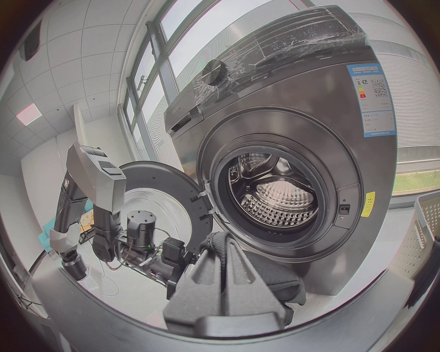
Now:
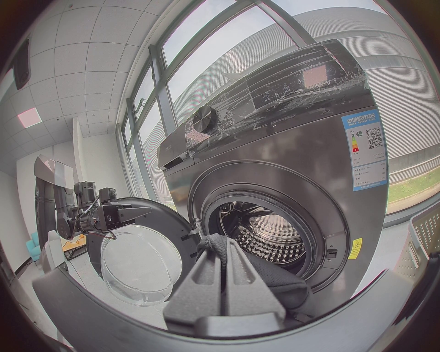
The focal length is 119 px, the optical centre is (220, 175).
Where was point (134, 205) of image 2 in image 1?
[143, 168]
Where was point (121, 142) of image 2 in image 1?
[124, 123]
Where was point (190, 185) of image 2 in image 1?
[199, 144]
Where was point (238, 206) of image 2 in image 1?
[245, 174]
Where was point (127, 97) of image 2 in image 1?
[127, 76]
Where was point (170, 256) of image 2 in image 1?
[179, 219]
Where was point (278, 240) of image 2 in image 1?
[285, 208]
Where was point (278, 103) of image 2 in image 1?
[287, 50]
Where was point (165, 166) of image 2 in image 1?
[172, 128]
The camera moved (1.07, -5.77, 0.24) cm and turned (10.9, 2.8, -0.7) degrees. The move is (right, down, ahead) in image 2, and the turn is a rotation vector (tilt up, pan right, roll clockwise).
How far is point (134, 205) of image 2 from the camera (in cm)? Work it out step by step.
Match in image 1: (143, 168)
Lens distortion: too large to triangulate
Estimated depth: about 31.6 cm
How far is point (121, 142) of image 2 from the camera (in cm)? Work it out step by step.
Match in image 1: (124, 123)
Lens distortion: too large to triangulate
Estimated depth: about 291.0 cm
